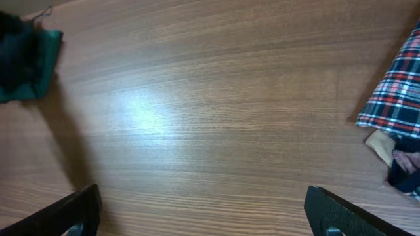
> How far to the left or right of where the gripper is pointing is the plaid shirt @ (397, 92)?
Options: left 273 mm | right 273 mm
right 273 mm
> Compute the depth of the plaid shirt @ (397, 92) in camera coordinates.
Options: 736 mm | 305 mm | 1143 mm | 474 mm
305 mm
